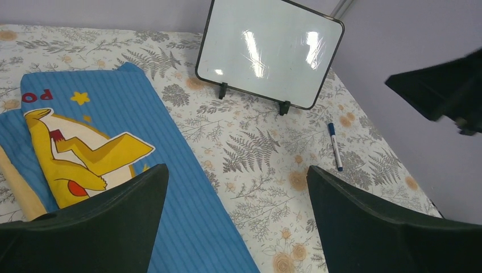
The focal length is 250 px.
Query: Should the end effector go left or right so it's aligned with the grey floral-print table covering @ (256, 147)?
Result: right
Query: find the forward offset of the grey floral-print table covering @ (256, 147) from the fingertips along the tool axis
Result: 24.2cm
